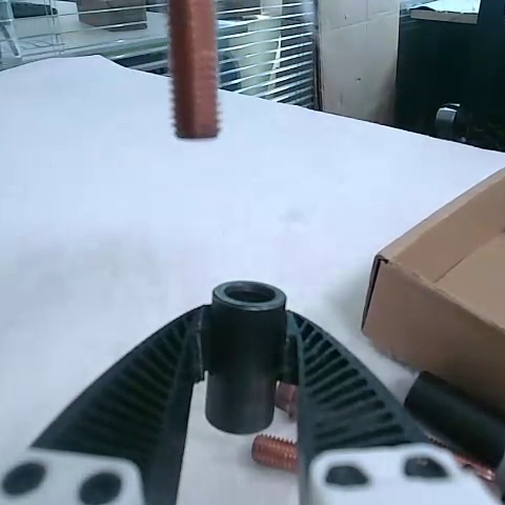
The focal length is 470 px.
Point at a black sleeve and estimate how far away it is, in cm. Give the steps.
Position in the image: (246, 352)
Opposite edges: (236, 434), (249, 281)
Size in pixels = √((249 − 236)² + (434 − 281)²) = 154 px
Physical size ≈ 4.2 cm
Distance from the camera = focal length × physical size ÷ size in pixels = 470 × 4.2 ÷ 154 = 12.8 cm
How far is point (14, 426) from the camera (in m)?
0.187
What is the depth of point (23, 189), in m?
0.360
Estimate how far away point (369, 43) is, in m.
1.468
